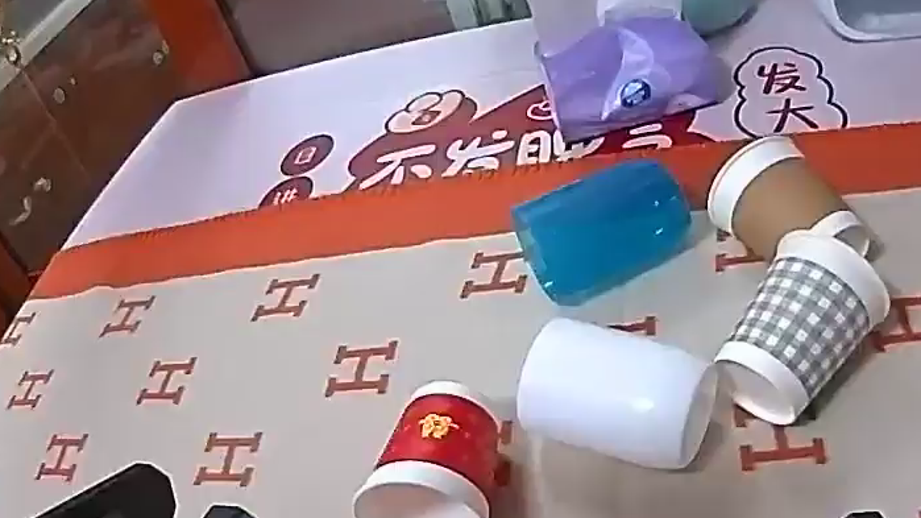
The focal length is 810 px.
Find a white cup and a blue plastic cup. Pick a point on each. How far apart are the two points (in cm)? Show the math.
White cup: at (615, 394), depth ≈ 41.3 cm
Blue plastic cup: at (615, 222), depth ≈ 51.6 cm
Difference across the image ≈ 10.1 cm
Depth difference = 51.6 - 41.3 = 10.3 cm
Distance = √(difference across the image² + depth difference²) = √(10.1² + 10.3²) = 14.4 cm
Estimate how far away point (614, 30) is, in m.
0.640
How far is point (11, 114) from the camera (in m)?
1.155
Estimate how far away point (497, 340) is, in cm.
53.1
